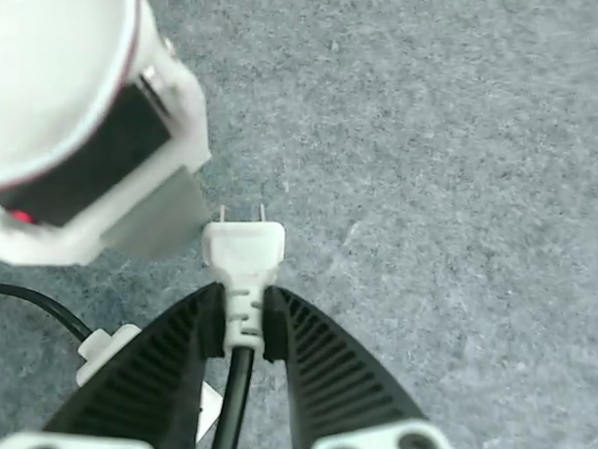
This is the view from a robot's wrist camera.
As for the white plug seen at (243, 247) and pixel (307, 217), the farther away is pixel (307, 217).
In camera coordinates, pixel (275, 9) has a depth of 0.279 m.
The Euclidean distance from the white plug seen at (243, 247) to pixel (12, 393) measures 0.146 m.
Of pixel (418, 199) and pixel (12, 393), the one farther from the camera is pixel (418, 199).
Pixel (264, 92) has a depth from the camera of 0.263 m.
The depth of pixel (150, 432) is 0.081 m.
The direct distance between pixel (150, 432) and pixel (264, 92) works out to 0.213 m.
